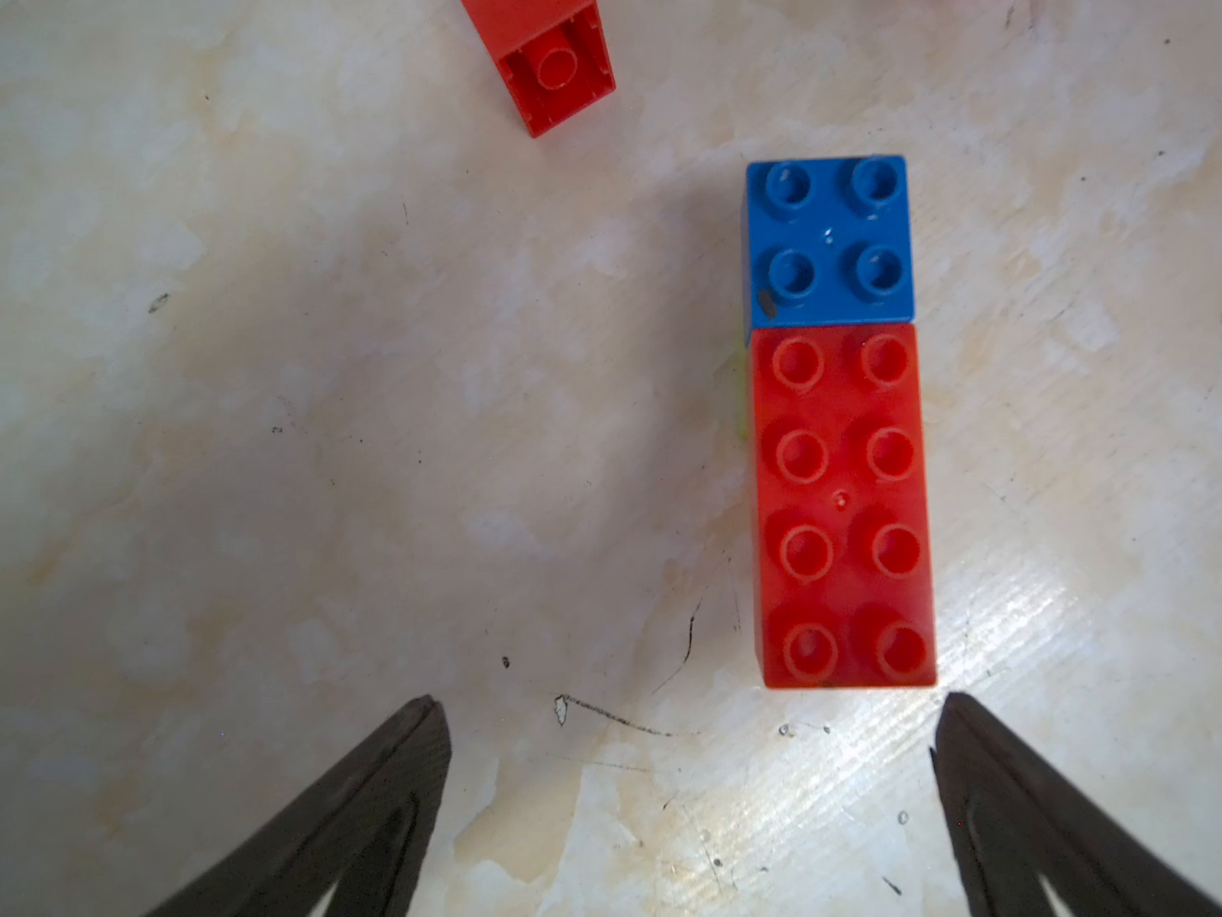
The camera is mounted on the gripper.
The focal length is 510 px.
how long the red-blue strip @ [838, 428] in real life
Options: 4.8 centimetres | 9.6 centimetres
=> 9.6 centimetres
